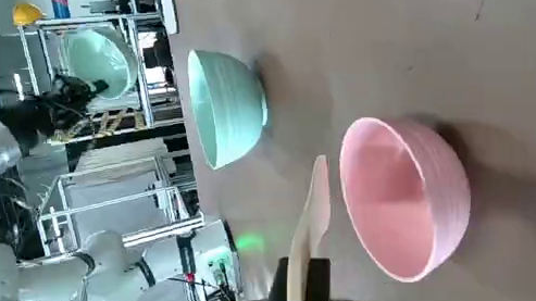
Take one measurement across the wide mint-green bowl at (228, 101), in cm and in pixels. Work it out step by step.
True size ≈ 16.7 cm
Edges: (217, 52), (241, 157)
Apparent size = sqrt((241 - 217)^2 + (157 - 52)^2) = 108 px
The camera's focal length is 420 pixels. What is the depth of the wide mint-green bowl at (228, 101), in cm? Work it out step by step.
Distance from the camera = focal length * true size / apparent size = 420 * 16.7 / 108 = 64.9 cm
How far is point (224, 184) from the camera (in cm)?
119.7
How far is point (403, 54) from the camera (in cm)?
33.8
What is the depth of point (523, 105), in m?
0.245
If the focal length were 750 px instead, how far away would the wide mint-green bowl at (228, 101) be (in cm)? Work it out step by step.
Distance from the camera = focal length * true size / apparent size = 750 * 16.7 / 108 = 116.0 cm
